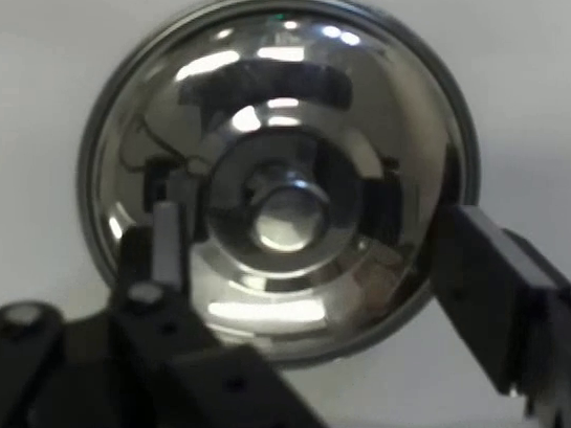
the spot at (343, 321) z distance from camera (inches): 7.1
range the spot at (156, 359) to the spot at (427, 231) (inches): 3.5
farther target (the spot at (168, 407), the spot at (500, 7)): spot at (500, 7)
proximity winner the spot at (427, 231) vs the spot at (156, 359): spot at (156, 359)
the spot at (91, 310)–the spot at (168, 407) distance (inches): 3.6
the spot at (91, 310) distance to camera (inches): 7.4
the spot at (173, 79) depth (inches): 6.5
